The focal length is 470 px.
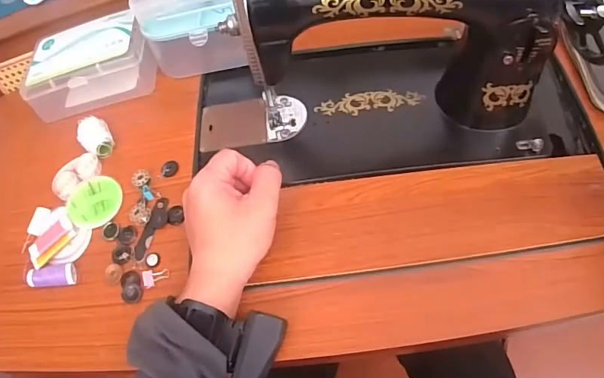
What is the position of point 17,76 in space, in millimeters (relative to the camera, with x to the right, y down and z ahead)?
(-434, -179, 607)

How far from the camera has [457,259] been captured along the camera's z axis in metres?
0.386

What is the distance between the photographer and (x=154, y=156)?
0.488 metres

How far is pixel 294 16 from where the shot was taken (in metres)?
0.373

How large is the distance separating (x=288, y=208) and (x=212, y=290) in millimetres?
125

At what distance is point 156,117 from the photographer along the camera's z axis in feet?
1.703

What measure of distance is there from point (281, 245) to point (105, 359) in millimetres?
195

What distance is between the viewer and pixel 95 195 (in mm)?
463

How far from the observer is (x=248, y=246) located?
0.369 meters

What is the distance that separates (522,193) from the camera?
16.25 inches

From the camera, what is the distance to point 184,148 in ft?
1.610

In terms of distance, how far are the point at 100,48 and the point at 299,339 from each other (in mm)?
393

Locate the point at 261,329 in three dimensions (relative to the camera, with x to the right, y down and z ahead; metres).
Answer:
(-0.031, 0.105, 0.342)

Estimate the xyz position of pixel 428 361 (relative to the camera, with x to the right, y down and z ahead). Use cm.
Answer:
(17.1, 23.5, 59.6)

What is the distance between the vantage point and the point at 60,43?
0.520m
